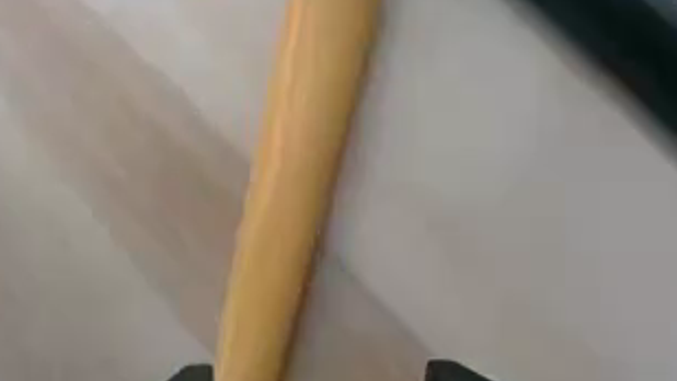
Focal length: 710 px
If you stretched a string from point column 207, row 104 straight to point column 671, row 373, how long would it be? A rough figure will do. It comes to 108 mm.
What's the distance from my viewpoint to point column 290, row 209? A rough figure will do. Looks like 145 mm.
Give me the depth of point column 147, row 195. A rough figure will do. The depth is 152 mm.
